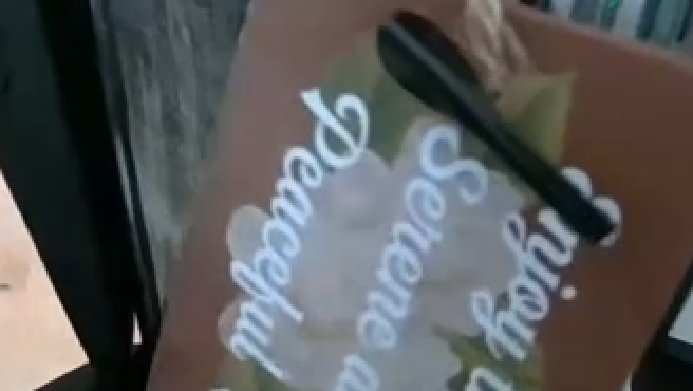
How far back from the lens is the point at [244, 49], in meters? approximately 0.069 meters
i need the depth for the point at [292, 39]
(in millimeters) approximately 68 millimeters
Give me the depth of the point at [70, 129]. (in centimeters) approximately 8.5 centimeters
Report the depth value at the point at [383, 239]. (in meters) approximately 0.072 meters
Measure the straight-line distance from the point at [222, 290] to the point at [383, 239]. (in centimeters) approximately 1.9 centimeters
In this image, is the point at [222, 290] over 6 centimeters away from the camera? yes
